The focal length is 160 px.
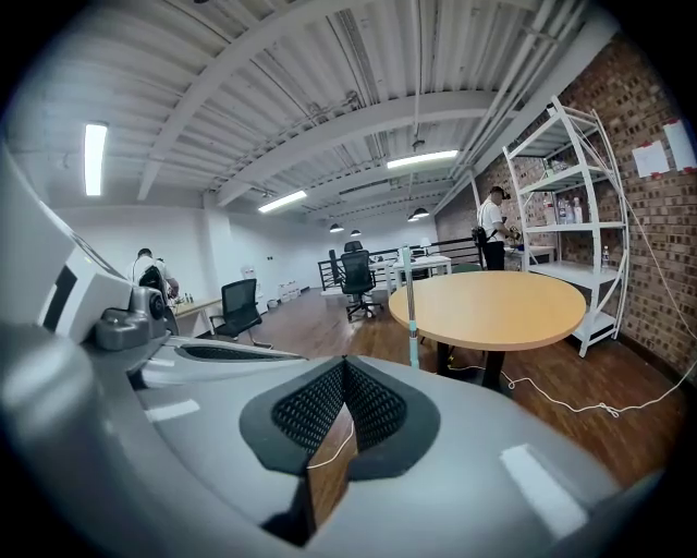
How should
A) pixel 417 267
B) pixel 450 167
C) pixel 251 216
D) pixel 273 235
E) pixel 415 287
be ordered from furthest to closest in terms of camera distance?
pixel 273 235 > pixel 251 216 > pixel 450 167 > pixel 417 267 > pixel 415 287

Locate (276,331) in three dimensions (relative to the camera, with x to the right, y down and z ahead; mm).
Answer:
(-1244, 944, 2595)

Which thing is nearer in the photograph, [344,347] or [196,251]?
[344,347]

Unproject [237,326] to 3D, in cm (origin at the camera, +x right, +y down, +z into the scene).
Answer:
(-125.2, 56.3, 160.9)

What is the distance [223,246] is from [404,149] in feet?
14.164

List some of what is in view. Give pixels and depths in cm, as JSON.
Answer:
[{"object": "mop handle", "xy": [412, 323], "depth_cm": 52.2}, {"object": "table", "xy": [496, 308], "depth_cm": 50.9}]

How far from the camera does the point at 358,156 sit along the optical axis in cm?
292.5

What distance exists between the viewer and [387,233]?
5.741 meters

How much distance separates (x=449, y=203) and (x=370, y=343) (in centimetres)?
546.4

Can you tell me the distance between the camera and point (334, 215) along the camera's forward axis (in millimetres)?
5695

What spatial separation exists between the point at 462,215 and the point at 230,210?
6.350 m

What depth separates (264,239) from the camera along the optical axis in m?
4.381

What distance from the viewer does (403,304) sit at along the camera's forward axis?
2.587 ft

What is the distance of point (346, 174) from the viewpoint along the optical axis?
3680 mm

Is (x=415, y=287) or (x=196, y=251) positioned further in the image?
(x=196, y=251)

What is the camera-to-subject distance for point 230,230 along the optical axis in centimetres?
317.2

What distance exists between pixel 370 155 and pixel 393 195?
2352 millimetres

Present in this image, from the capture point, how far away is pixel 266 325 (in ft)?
9.695
